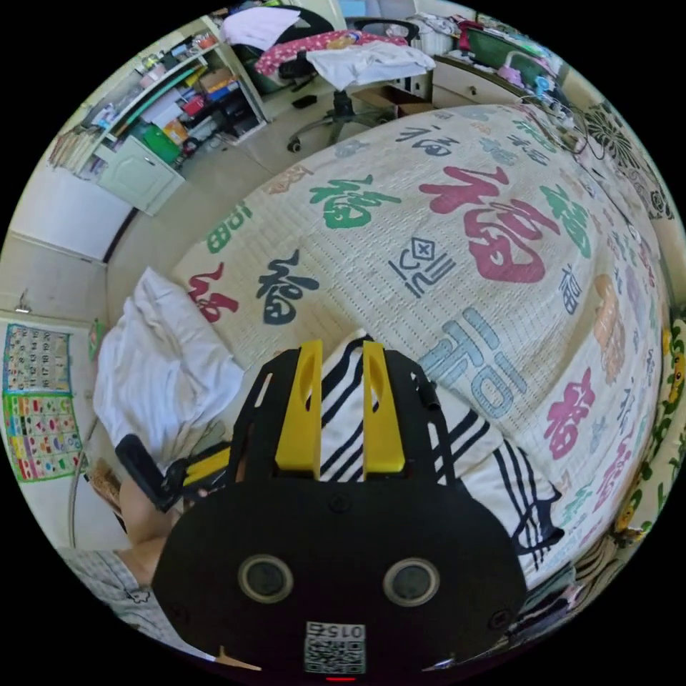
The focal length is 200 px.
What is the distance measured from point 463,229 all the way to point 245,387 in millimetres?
332

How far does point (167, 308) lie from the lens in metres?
0.22

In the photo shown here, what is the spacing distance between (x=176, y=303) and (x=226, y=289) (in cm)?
8.9

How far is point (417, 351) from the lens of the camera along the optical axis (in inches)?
7.67

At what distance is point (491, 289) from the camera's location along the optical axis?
18.8cm

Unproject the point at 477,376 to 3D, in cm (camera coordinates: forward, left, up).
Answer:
(18.4, -14.3, -2.9)

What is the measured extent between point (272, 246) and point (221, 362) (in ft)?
0.53

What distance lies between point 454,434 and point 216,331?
1.017 ft

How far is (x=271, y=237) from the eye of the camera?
23.2 cm

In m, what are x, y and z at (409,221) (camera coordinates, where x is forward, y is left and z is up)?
(0.208, -0.080, 0.154)

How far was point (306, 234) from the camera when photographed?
0.22 meters

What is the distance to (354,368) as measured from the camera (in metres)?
0.20

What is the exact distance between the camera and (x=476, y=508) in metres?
0.04

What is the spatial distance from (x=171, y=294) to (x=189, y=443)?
23.0cm

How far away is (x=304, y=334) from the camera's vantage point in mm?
213

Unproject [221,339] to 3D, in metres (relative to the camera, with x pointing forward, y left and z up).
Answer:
(0.232, 0.158, 0.012)

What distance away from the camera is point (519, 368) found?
0.18 metres

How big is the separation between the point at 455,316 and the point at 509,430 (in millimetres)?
150
